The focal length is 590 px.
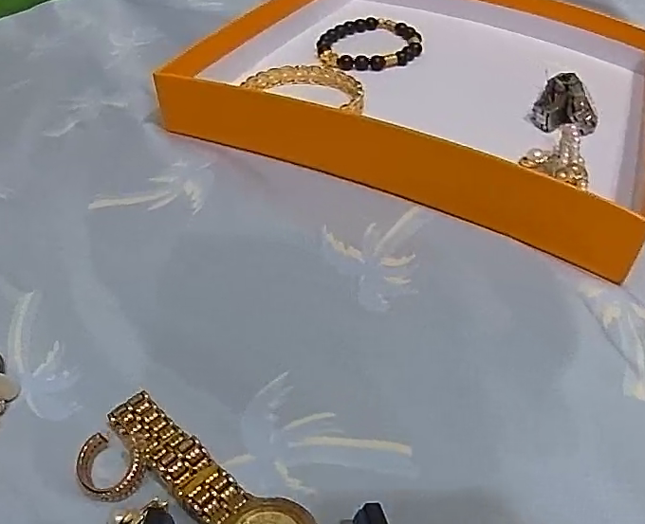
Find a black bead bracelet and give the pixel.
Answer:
[372, 43]

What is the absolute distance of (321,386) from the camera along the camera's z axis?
151 millimetres

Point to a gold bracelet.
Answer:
(310,80)

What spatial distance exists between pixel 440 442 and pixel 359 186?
11.3 cm

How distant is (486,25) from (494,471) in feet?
1.00

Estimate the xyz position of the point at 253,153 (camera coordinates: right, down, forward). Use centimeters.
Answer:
(-2.8, -4.5, 24.0)

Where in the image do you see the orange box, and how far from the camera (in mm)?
(404, 170), 211 mm

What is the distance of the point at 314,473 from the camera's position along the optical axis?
131 mm

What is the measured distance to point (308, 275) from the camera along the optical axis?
184 mm

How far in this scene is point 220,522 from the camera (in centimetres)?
11.5

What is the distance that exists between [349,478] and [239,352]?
4.8 cm

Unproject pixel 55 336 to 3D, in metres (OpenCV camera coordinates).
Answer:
(-0.079, 0.020, 0.160)

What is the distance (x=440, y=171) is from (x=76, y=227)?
131 mm

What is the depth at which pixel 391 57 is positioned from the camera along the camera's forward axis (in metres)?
0.30

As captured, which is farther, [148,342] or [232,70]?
[232,70]

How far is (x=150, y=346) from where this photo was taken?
0.16 metres

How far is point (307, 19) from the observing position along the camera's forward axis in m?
0.34

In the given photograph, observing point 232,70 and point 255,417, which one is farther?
point 232,70

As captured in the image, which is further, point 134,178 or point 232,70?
point 232,70

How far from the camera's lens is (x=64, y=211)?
0.686ft
